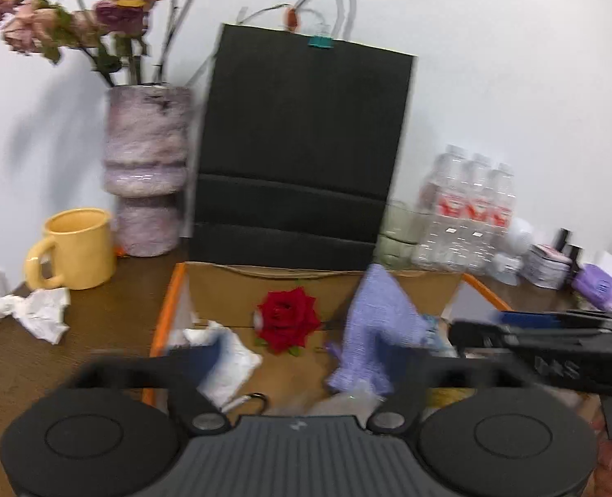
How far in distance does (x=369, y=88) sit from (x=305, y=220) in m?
0.19

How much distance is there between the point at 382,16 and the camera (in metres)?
0.39

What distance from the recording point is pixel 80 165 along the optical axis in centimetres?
43.3

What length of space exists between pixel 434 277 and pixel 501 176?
0.33 meters

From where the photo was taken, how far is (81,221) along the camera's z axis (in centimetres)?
33.7

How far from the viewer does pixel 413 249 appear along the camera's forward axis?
1.621ft

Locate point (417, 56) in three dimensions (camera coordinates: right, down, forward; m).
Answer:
(0.189, -0.326, 0.420)

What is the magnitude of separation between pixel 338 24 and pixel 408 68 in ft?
0.54

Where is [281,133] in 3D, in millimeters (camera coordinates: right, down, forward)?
(-29, -142, 357)

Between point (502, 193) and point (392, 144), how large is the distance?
0.948ft

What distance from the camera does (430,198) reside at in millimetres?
497

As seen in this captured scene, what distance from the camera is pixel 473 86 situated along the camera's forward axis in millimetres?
444

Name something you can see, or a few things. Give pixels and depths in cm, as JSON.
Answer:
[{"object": "yellow mug", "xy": [75, 248], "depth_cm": 27.8}, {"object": "purple cloth", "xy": [377, 322], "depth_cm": 25.7}, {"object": "orange cardboard box", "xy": [166, 310], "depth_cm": 19.6}]

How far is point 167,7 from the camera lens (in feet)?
1.12

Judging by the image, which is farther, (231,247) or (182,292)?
(231,247)

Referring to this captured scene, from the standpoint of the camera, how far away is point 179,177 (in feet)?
1.25

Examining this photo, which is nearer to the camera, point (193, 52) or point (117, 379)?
point (117, 379)
